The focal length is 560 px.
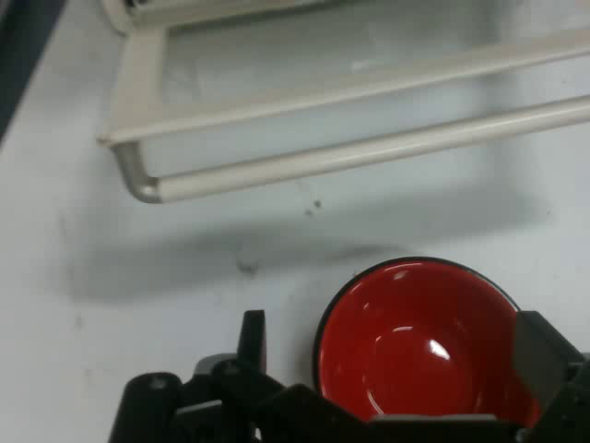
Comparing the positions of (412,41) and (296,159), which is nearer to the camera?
(296,159)

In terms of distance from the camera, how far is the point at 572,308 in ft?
1.535

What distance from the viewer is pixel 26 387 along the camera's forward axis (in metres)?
0.467

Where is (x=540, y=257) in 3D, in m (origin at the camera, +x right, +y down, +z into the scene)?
(0.212, 0.031, 0.487)

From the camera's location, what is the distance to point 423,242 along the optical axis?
0.499 meters

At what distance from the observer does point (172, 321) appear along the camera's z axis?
48.3 centimetres

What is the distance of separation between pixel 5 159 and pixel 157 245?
0.186m

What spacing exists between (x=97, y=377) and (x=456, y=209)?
34.4 cm

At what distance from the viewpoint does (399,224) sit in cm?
50.7

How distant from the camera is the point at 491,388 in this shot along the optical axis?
417mm

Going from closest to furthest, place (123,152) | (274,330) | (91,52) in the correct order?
(123,152) → (274,330) → (91,52)

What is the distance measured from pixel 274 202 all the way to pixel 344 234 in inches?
2.87

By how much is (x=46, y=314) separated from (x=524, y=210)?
1.421 ft

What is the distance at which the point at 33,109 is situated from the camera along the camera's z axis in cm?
58.0

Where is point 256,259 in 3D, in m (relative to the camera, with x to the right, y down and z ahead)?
(-0.035, 0.035, 0.501)

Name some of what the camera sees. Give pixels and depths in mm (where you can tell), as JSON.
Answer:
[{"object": "open oven door", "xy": [300, 96]}, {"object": "red bowl", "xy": [415, 361], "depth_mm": 442}]

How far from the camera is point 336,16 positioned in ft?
1.847
